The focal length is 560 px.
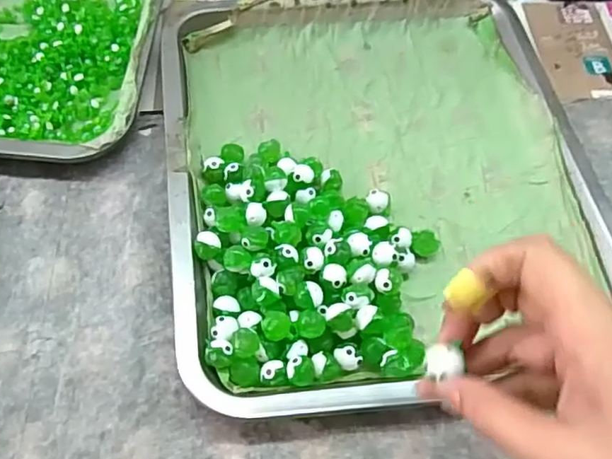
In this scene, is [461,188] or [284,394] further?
[461,188]

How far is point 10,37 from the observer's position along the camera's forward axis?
0.410 m

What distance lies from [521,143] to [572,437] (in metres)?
0.259

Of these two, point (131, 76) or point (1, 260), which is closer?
point (1, 260)

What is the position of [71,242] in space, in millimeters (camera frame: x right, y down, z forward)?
(-147, 8, 331)

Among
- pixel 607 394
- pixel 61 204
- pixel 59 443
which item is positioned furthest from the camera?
pixel 61 204

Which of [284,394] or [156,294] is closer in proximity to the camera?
[284,394]

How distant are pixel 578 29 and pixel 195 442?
1.395ft

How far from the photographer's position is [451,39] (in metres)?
0.456

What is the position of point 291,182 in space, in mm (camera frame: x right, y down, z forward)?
(-11, -29, 353)

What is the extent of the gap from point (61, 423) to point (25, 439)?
1.9 centimetres

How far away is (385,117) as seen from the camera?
413 mm

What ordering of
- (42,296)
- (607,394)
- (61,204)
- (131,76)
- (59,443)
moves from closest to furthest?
(607,394) → (59,443) → (42,296) → (61,204) → (131,76)

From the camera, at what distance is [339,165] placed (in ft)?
1.265

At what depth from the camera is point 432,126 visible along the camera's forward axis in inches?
16.32

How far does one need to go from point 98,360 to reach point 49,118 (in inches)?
6.97

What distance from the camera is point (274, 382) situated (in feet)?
0.941

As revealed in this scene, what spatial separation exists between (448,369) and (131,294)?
0.180 meters

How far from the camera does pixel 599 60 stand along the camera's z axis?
467mm

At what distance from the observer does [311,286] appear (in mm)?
304

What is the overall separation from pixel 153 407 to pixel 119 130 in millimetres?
180

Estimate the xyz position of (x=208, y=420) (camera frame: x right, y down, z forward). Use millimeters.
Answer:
(-53, 102, 288)

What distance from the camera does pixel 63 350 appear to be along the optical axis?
11.62 inches
